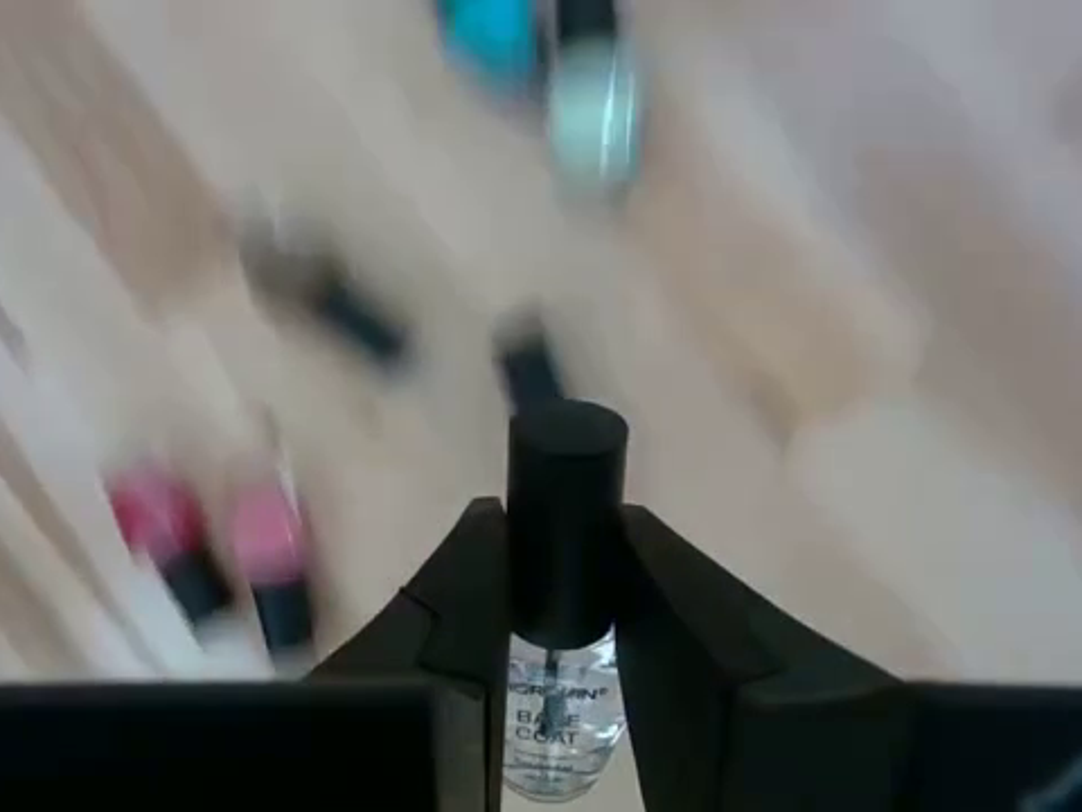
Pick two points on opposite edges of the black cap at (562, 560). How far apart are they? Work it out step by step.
Real size: about 3.2 cm
Endpoints: (558, 648), (570, 401)
Apparent size = sqrt((570 - 558)^2 + (648 - 401)^2) = 247 px
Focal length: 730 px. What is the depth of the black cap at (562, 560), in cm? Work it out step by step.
Depth = focal length * real size / apparent size = 730 * 3.2 / 247 = 9.5 cm
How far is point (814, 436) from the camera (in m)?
0.20
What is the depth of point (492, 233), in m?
0.22
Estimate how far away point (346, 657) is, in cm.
6.3
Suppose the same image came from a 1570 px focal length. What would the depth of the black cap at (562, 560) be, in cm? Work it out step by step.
Depth = focal length * real size / apparent size = 1570 * 3.2 / 247 = 20.3 cm
